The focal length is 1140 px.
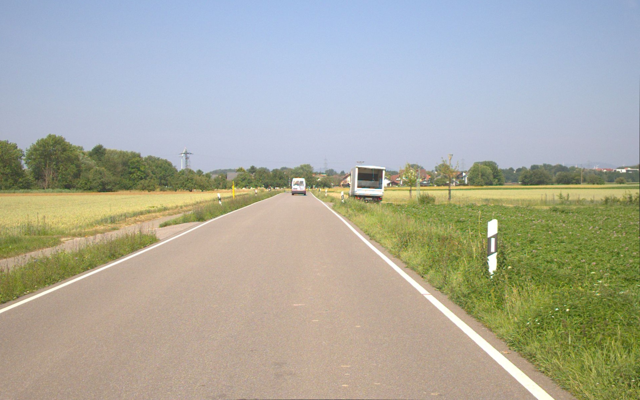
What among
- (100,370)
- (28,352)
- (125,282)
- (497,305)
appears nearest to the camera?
(100,370)

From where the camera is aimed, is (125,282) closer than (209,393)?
No

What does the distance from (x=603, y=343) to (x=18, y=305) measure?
8.83 m

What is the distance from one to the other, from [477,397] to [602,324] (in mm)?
2150

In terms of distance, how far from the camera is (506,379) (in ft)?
29.5

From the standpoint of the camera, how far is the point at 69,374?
30.5ft

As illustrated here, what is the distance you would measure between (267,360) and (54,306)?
19.4 ft

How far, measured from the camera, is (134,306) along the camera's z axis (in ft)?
47.6

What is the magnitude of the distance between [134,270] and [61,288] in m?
3.12

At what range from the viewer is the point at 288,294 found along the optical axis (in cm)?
1548

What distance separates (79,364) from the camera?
385 inches

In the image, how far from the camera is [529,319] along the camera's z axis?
11.0 m

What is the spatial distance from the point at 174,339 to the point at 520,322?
11.3 feet

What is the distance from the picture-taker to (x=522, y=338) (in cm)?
1046

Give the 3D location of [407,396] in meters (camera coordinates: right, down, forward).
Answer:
(0.64, 1.41, 8.13)

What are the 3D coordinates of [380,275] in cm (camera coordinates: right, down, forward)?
(102, 131, 1883)

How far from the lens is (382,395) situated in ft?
27.1

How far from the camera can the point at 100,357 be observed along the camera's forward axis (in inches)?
400

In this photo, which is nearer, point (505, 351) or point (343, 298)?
point (505, 351)

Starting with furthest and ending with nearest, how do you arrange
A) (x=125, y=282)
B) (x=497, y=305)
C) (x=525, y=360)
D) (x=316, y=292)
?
(x=125, y=282) > (x=316, y=292) > (x=497, y=305) > (x=525, y=360)

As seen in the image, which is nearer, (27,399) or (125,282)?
(27,399)

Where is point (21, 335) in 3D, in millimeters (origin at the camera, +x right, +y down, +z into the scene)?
(-3115, 1460, 12018)

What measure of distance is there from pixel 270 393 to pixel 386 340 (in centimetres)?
287
